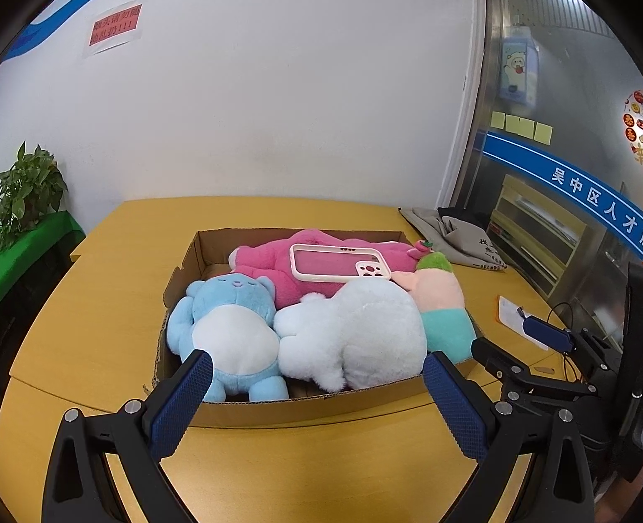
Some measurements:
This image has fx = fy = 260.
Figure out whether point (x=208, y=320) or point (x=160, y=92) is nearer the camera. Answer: Pretty sure it's point (x=208, y=320).
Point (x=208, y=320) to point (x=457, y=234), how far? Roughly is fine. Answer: Just about 71 cm.
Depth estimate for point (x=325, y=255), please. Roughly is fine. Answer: 39 cm, roughly.
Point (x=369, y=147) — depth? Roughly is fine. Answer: Depth: 87 cm.
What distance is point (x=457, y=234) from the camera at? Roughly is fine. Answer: 69 cm, roughly.
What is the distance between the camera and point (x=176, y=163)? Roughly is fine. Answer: About 75 cm from the camera.
